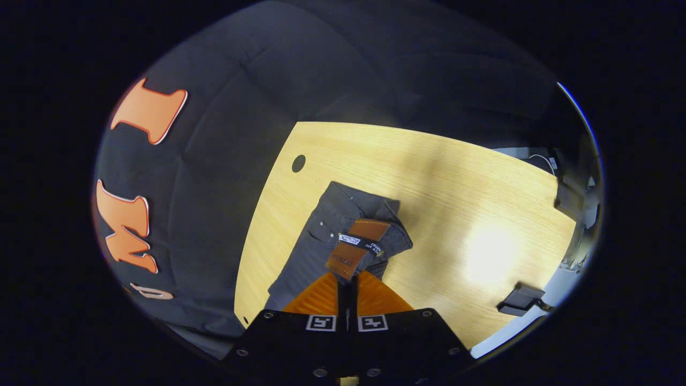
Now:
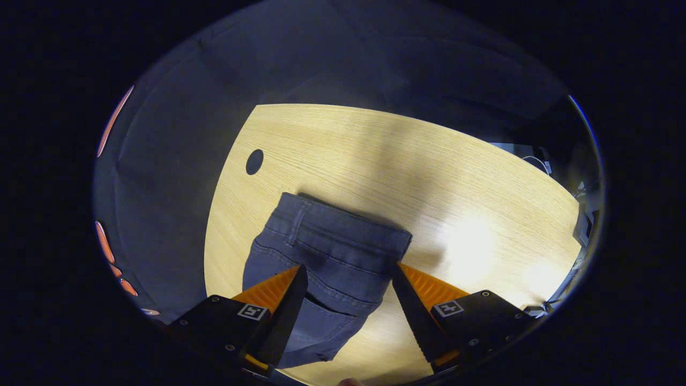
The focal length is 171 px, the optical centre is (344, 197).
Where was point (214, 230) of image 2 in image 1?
[260, 217]
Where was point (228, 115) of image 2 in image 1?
[276, 129]
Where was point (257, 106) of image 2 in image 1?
[298, 123]
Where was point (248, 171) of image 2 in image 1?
[294, 170]
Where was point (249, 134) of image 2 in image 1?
[293, 144]
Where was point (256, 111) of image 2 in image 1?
[298, 126]
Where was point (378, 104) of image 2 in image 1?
[397, 118]
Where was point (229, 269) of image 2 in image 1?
[268, 246]
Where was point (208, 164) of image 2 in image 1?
[259, 165]
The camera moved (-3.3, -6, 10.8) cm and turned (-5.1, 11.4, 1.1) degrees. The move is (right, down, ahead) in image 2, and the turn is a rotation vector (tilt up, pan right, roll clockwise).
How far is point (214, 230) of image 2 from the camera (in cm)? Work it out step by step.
Same point in image 1: (260, 217)
Lens distortion: too large to triangulate
Depth by eye ≈ 34.2 cm
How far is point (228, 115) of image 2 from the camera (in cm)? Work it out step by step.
Same point in image 1: (276, 129)
Lens distortion: too large to triangulate
Depth by eye ≈ 30.2 cm
